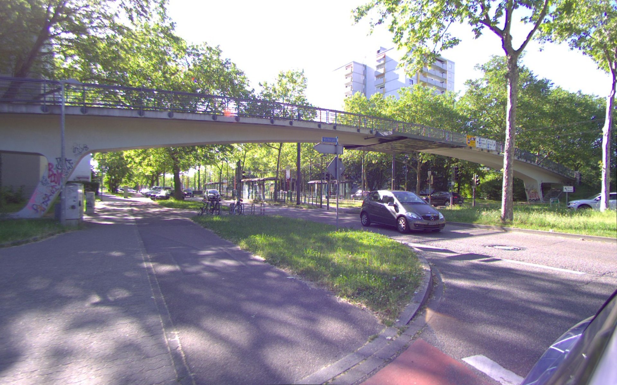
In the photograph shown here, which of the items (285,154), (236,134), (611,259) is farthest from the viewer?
(285,154)

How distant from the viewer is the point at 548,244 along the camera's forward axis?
9106 millimetres

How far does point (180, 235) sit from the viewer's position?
31.5 ft

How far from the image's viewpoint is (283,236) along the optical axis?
30.1 ft

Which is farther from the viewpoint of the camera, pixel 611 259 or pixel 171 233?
pixel 171 233

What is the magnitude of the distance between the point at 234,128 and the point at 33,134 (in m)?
8.81

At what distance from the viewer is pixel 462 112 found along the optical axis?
141ft

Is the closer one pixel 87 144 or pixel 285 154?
pixel 87 144

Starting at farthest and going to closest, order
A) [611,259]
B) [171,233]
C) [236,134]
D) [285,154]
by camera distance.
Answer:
[285,154]
[236,134]
[171,233]
[611,259]

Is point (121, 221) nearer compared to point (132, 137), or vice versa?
point (121, 221)

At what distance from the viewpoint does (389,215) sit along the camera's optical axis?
1269 cm

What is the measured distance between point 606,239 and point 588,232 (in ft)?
2.45

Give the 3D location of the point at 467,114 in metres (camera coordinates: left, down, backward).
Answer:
(-22.14, -9.72, -43.25)

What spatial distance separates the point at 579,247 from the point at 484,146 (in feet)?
82.8

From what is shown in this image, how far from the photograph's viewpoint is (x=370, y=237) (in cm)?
869

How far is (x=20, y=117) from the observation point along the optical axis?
1295cm

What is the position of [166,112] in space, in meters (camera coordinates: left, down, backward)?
(6.48, -3.44, -14.95)

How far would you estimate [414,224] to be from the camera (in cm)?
1150

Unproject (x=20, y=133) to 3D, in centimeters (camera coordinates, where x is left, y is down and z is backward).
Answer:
(1156, -216, -1296)

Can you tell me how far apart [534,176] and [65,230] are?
159 feet

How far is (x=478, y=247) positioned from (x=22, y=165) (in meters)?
37.2

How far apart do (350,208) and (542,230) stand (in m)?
14.4

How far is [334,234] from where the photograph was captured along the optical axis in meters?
9.47
